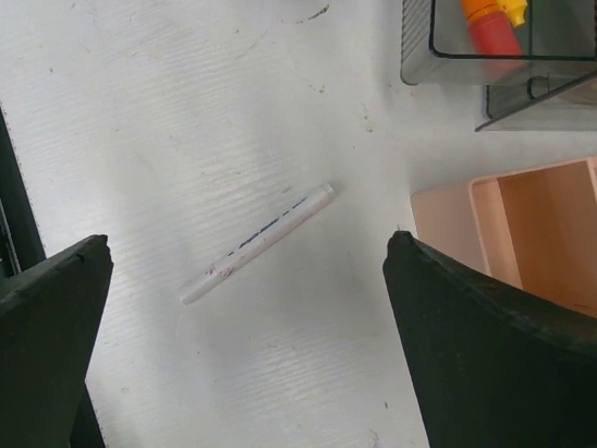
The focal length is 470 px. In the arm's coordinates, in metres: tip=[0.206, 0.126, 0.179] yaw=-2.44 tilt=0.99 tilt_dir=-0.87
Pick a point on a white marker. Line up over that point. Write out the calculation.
White marker: pixel (293, 216)
Spot straight below the gripper: (252, 244)
Error right in the image: about 0.028 m
Error up in the image: about 0.017 m
Image right, in the arm's axes = (cos(yaw), sin(yaw)) = (cos(-2.44), sin(-2.44)) = (-0.764, -0.645)
Image up, in the arm's axes = (-sin(yaw), cos(yaw)) = (0.645, -0.764)
Move = error right * image right + error up * image up = 0.028 * (-0.764, -0.645) + 0.017 * (0.645, -0.764) = (-0.010, -0.031) m
New position = tip + move = (0.206, 0.126) + (-0.010, -0.031) = (0.196, 0.095) m
Length of the move = sqrt((-0.010)^2 + (-0.031)^2) = 0.033 m
Lined up before the move (within 0.02 m)? 0.033 >= 0.02, so no
